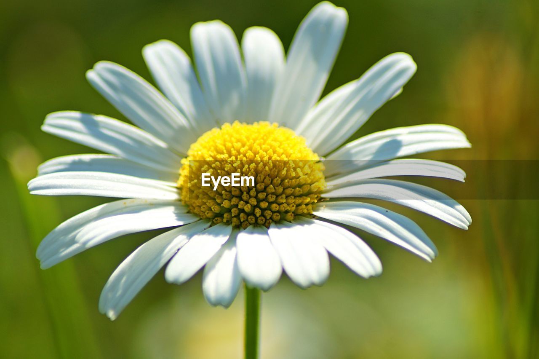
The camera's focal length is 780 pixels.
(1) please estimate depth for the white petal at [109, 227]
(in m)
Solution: 0.081 meters.
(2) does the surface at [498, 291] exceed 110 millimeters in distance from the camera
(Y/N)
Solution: N.
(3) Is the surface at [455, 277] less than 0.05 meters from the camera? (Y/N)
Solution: N.
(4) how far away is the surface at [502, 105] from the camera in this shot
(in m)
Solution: 0.099 meters.
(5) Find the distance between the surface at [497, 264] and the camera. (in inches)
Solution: 3.4 inches.
